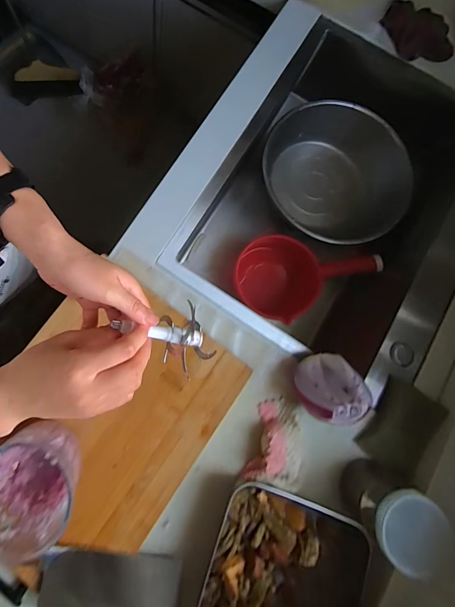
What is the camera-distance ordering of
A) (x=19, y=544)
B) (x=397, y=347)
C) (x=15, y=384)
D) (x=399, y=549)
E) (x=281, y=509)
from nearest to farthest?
(x=15, y=384) → (x=19, y=544) → (x=399, y=549) → (x=281, y=509) → (x=397, y=347)

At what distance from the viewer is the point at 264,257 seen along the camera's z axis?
0.786 m

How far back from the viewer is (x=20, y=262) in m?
0.555

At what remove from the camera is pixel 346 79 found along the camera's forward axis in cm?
76.8

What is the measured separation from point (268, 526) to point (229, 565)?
0.228ft

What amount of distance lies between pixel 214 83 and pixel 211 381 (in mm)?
955

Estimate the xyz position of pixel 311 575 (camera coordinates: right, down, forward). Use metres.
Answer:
(0.095, 0.347, 0.593)

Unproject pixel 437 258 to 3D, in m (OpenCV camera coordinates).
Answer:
(0.438, -0.123, 0.825)

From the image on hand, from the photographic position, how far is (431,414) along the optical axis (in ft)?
2.084

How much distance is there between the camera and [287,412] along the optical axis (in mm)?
590

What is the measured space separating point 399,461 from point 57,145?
4.977 ft

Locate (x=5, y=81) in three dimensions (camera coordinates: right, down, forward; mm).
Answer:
(-951, -945, 1101)

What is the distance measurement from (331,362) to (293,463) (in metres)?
0.152

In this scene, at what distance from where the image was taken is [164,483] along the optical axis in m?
0.556

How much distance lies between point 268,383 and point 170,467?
0.625 ft

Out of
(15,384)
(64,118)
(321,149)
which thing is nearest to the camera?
(15,384)

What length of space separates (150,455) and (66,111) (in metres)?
1.362

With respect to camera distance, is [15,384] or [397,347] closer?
[15,384]

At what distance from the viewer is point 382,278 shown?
0.802 metres

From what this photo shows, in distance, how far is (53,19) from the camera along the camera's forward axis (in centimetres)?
99.7

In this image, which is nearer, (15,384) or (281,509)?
(15,384)

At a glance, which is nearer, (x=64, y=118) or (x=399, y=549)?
(x=399, y=549)

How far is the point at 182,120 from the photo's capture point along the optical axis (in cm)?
117.0
